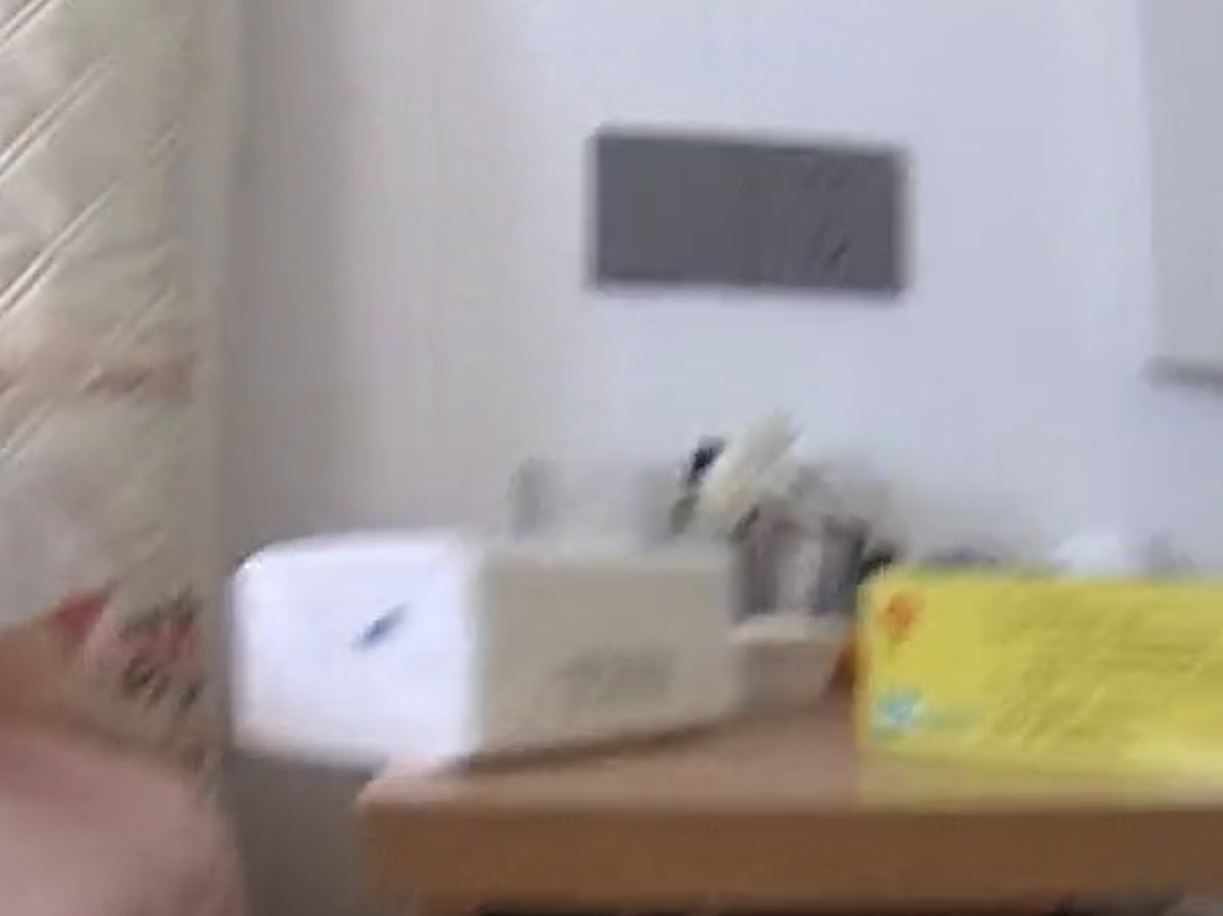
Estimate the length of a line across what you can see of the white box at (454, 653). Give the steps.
True size ≈ 15.9 cm
Edge pixels: (232, 653), (739, 653)
Size in the image = 739 - 232 = 507 px
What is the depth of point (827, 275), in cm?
79.7
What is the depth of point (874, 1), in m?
0.786
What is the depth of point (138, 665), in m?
0.657
